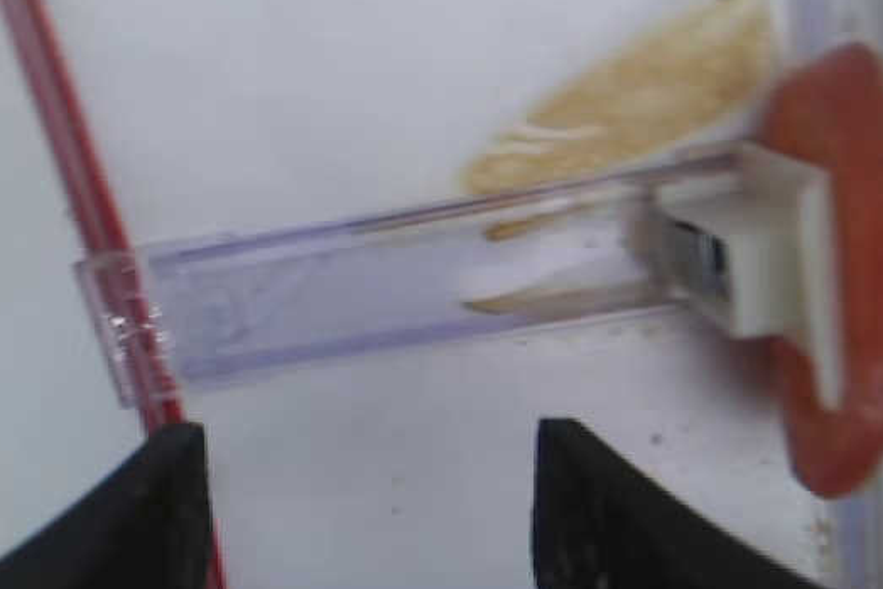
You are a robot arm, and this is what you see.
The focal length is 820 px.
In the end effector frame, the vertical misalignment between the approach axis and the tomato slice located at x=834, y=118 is forty-five millimetres up.
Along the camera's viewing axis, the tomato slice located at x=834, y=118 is one hundred forty-six millimetres out.
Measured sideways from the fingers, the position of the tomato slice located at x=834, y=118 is eighty-one millimetres to the right.
